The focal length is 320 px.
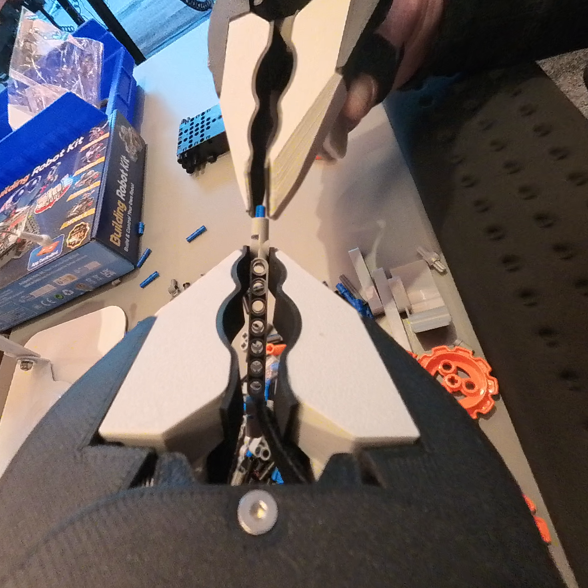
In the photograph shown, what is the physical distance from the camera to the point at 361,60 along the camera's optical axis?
0.151 m

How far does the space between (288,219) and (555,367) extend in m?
0.207

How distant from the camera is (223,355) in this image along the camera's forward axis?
0.081 metres

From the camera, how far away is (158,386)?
0.071 meters

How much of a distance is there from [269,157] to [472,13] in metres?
0.176

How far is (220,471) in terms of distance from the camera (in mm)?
215

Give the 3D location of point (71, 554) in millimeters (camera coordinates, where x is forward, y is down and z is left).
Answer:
(42, 36, 31)

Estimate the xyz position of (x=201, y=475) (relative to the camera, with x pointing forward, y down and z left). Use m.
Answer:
(0.214, 0.122, 0.065)

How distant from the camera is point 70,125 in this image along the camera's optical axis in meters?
0.402

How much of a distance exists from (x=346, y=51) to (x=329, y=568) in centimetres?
16.3

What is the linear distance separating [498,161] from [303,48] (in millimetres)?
152

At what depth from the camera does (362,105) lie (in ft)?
0.523

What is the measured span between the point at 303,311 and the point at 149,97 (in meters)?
0.577

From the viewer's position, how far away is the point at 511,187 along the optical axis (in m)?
0.213

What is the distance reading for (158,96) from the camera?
0.490 metres

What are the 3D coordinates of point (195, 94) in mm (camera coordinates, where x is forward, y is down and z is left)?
(449, -291, 148)

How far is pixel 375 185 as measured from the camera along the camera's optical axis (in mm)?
274
